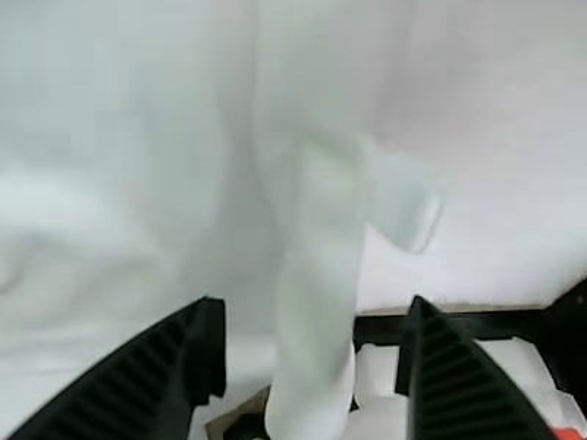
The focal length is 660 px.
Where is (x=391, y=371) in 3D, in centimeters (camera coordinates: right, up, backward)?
(2.7, -4.2, -18.4)

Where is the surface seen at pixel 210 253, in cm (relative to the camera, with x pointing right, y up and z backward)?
(-2.0, -0.8, -15.8)

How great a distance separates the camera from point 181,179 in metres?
0.143

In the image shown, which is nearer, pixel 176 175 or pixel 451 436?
pixel 451 436

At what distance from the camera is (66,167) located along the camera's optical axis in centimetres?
13.6

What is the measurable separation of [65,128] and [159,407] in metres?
0.061

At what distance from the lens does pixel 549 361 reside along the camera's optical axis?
0.201 m

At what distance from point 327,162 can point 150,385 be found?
6.1 cm

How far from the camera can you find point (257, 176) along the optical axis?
5.71 inches

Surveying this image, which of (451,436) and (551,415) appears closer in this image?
(451,436)

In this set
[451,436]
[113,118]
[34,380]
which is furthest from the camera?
[34,380]

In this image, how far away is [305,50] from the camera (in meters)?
0.127

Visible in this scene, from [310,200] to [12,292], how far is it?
7.6cm

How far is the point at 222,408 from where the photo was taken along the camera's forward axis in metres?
0.201

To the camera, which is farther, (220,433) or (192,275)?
(220,433)

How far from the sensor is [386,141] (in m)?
0.144

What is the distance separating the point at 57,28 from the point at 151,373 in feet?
0.207

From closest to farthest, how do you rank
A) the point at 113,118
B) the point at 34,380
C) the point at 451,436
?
the point at 451,436, the point at 113,118, the point at 34,380

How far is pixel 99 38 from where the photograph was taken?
0.392 feet

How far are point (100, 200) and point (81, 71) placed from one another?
3.1cm

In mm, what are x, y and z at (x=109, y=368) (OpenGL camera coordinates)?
(-30, -24, -107)

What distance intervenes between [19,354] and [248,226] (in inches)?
2.85

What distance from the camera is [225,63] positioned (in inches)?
4.99
